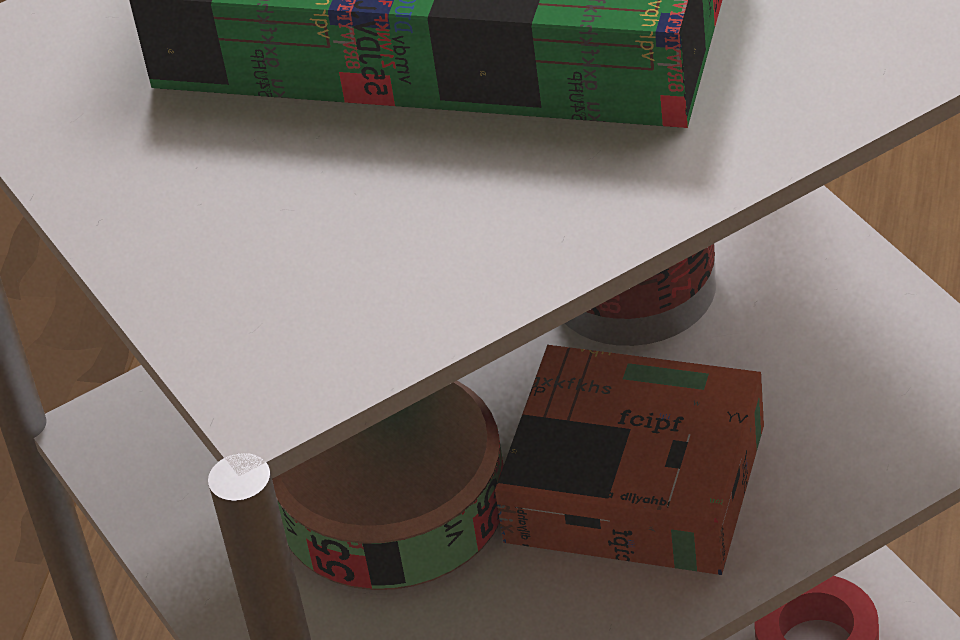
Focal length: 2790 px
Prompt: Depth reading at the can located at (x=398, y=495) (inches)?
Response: The camera is 39.0 in from the can located at (x=398, y=495).

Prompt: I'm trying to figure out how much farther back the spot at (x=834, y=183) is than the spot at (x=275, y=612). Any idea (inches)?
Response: Roughly 23.4 in.

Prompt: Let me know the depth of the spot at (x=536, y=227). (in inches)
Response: Roughly 33.6 in.

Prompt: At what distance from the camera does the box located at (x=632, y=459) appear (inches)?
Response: 39.2 in.

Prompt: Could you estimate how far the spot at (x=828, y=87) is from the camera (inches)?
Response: 34.8 in.

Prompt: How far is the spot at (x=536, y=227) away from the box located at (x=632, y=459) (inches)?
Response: It comes to 6.5 in.

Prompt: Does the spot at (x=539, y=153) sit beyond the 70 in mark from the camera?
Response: nope

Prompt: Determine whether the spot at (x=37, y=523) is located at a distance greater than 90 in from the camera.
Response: nope

